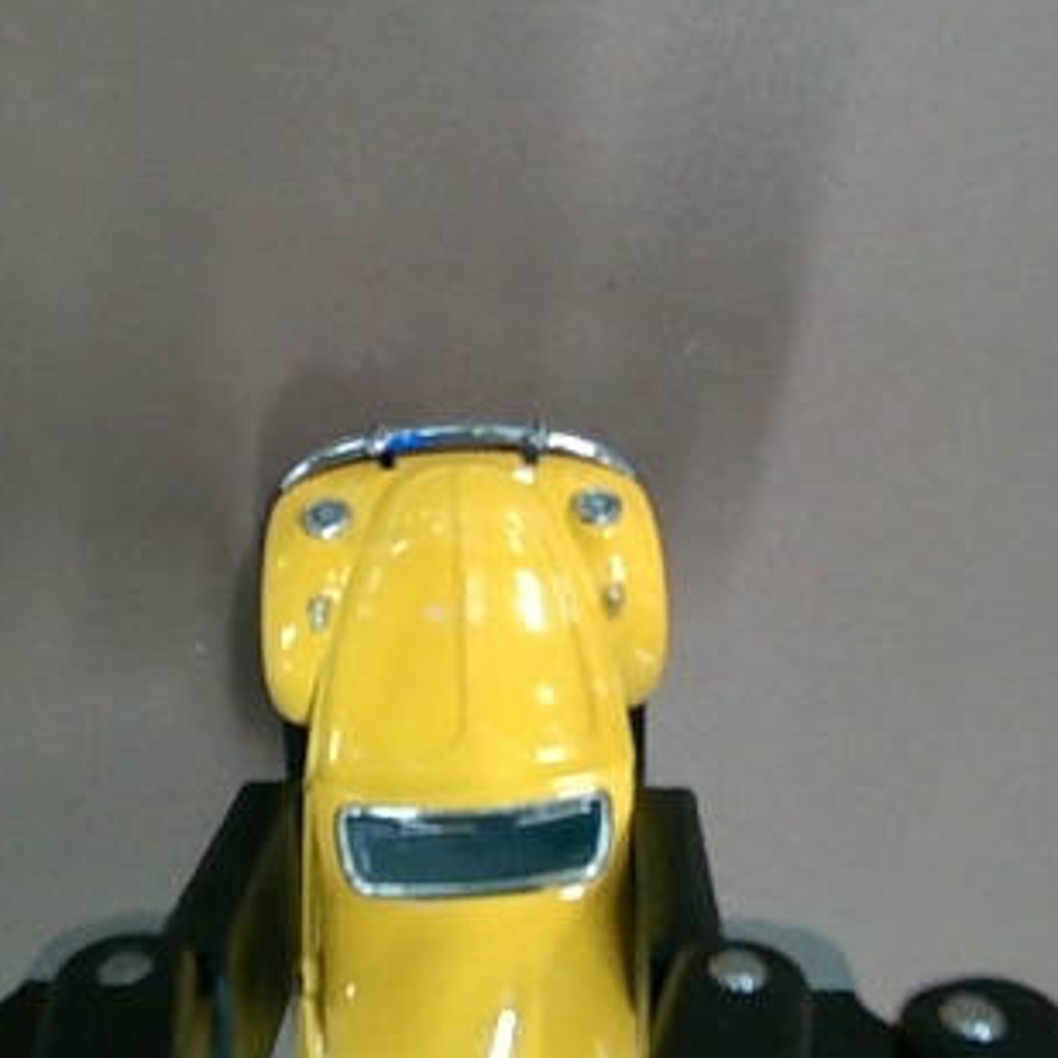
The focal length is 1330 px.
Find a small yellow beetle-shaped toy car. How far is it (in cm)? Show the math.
Location: (462, 839)
Opposite edges: (304, 812), (633, 812)
Size in pixels = 633 − 304 = 329 px
Actual size ≈ 3.4 cm
Depth = focal length × actual size ÷ size in pixels = 1330 × 3.4 ÷ 329 = 13.7 cm
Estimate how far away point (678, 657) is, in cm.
16.7
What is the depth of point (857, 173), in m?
0.16
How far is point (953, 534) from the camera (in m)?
0.17
